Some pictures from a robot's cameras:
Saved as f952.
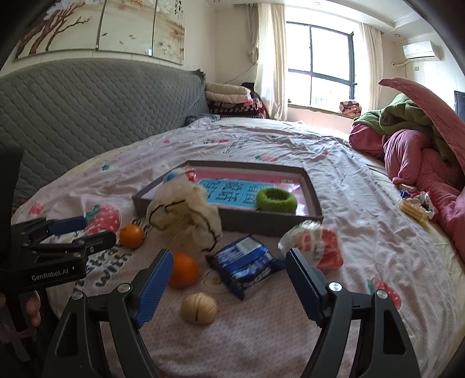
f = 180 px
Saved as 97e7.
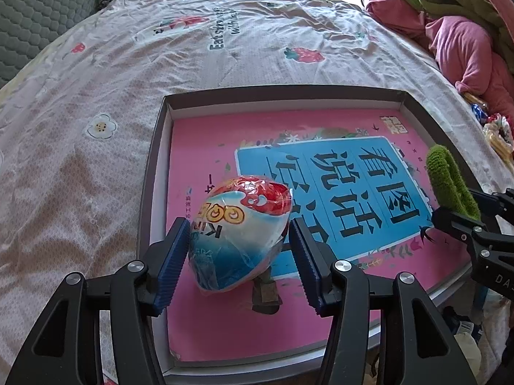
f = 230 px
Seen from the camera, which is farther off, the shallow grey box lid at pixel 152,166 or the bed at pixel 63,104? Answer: The bed
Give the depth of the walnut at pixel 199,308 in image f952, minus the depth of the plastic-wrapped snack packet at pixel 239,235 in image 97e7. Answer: 31 mm
